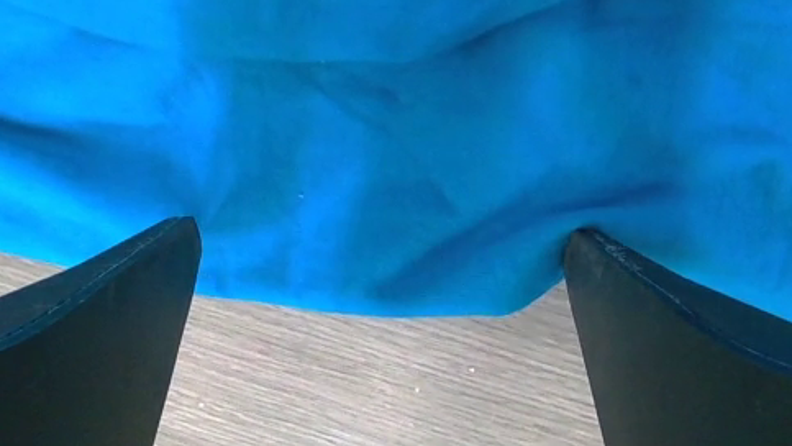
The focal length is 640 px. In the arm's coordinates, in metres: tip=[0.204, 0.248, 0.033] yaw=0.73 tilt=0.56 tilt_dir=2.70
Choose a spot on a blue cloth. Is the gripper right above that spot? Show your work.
Blue cloth: at (407, 28)
Spot straight below the gripper: (391, 220)
Error right in the picture ≈ 0.004 m
Error up in the picture ≈ 0.048 m
Picture right, in the arm's axes = (cos(yaw), sin(yaw)) = (cos(0.73), sin(0.73)) = (0.745, 0.667)
Picture up, in the arm's axes = (-sin(yaw), cos(yaw)) = (-0.667, 0.745)
Move = error right · picture right + error up · picture up = 0.004 · (0.745, 0.667) + 0.048 · (-0.667, 0.745) = (-0.029, 0.038) m
Goal = tip + move = (0.204, 0.248) + (-0.029, 0.038) = (0.175, 0.286) m
Length of the move = √((-0.029)² + 0.038²) = 0.048 m
Lined up (within 0.02 m)? 0.048 ≥ 0.02, so no
